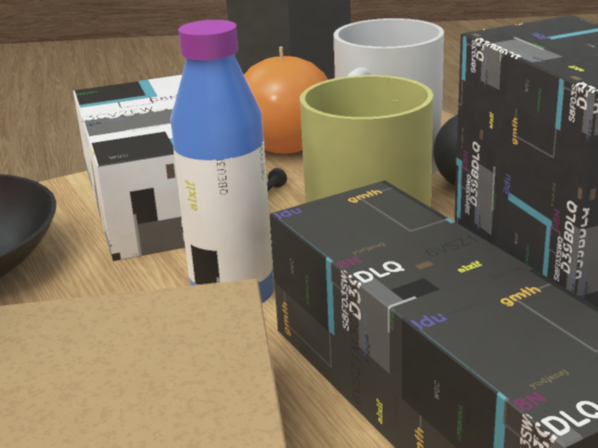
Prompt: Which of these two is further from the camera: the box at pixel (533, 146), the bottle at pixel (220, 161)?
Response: When the box at pixel (533, 146) and the bottle at pixel (220, 161) are compared by camera distance, the farther is the bottle.

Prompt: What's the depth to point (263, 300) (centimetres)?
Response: Along the camera's viewing axis, point (263, 300) is 52.4cm out.

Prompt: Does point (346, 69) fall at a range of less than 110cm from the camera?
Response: Yes.

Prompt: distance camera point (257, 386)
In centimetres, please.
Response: From the lens, point (257, 386) is about 36.4cm away.

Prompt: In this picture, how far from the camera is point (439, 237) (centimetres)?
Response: The camera is separated from point (439, 237) by 43.0cm.

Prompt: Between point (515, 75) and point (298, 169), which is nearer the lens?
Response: When point (298, 169) and point (515, 75) are compared by distance to the camera, the closer is point (515, 75).

